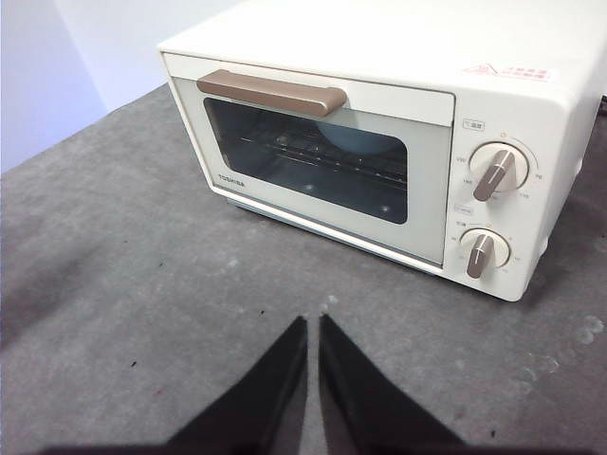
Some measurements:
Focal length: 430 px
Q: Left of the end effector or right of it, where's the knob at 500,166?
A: Right.
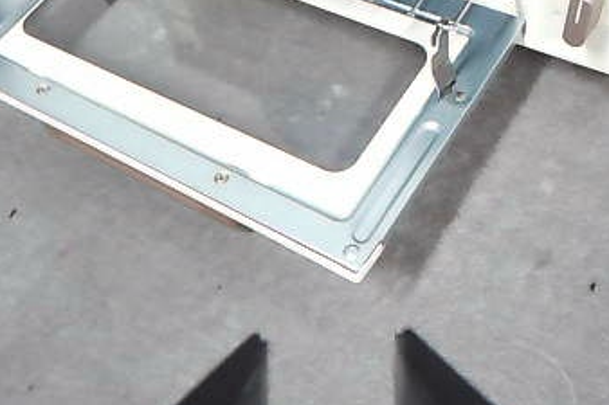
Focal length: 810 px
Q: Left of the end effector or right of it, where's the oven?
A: Left.
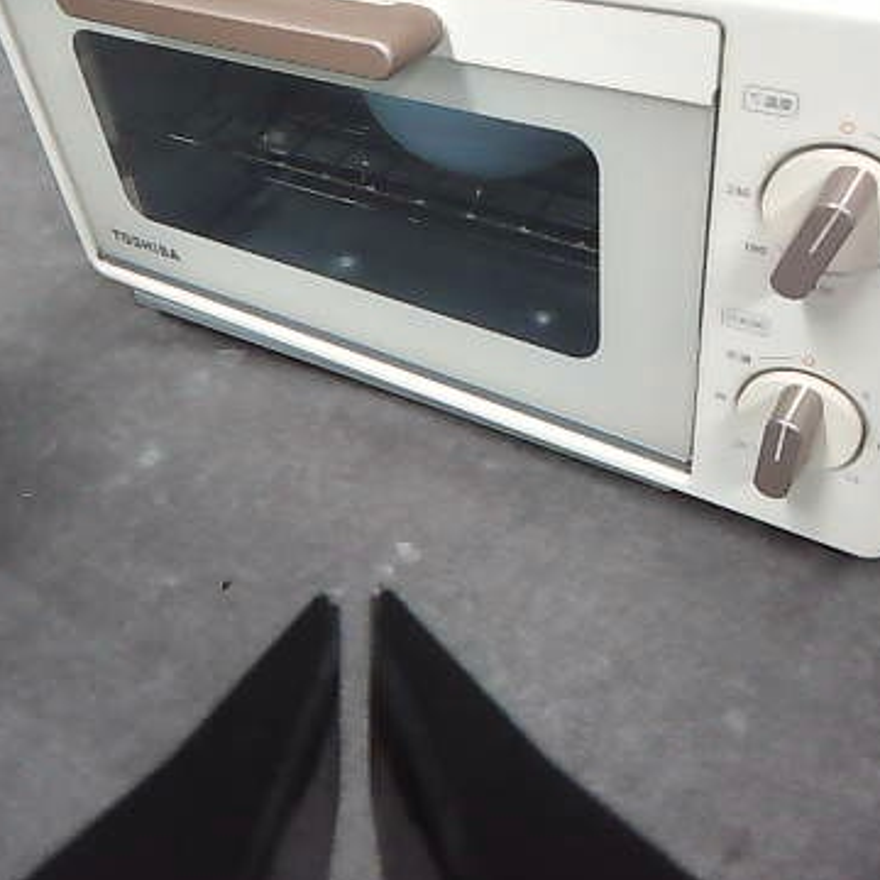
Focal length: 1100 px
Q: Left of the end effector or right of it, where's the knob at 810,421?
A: Right.
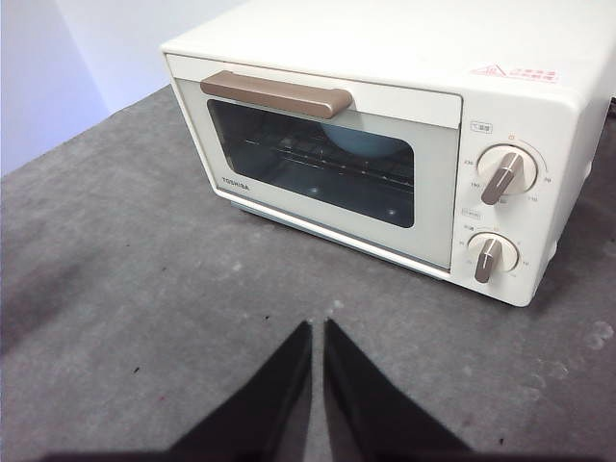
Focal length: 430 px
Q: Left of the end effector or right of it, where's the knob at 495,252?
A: Right.
